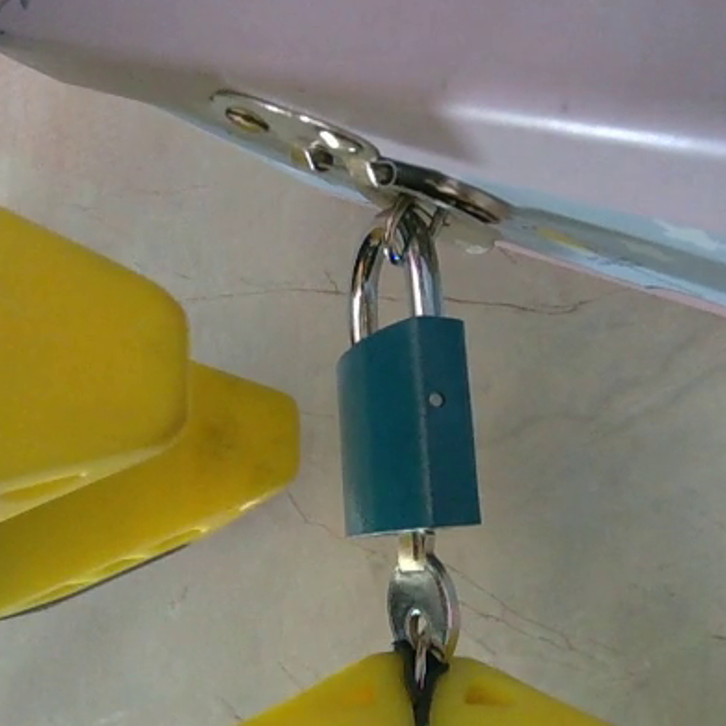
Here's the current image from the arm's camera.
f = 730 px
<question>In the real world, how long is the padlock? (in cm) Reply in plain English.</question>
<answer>The overall length of the padlock works out to 3.8 centimetres.</answer>
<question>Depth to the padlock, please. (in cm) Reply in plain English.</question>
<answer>In camera coordinates, the padlock has a depth of 8.2 centimetres.</answer>
